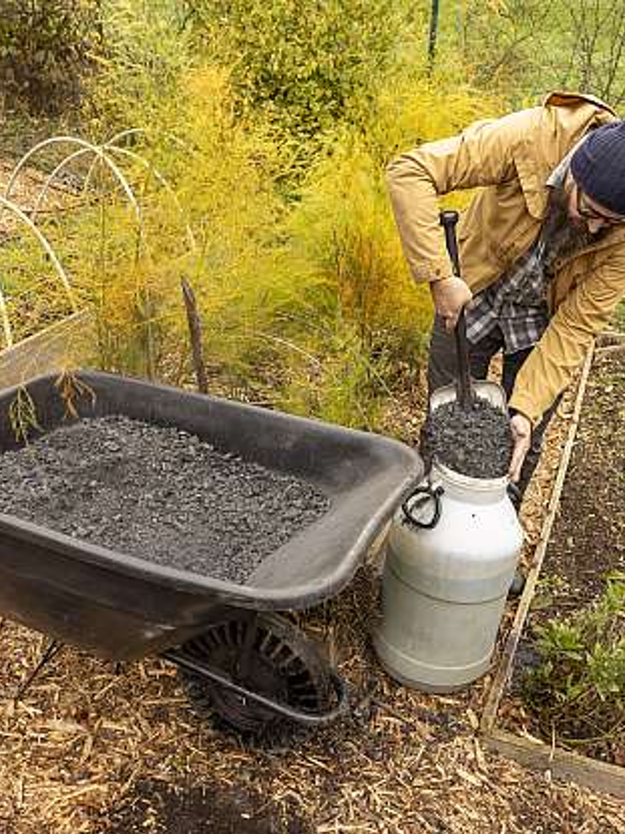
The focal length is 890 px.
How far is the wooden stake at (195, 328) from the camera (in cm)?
250.0
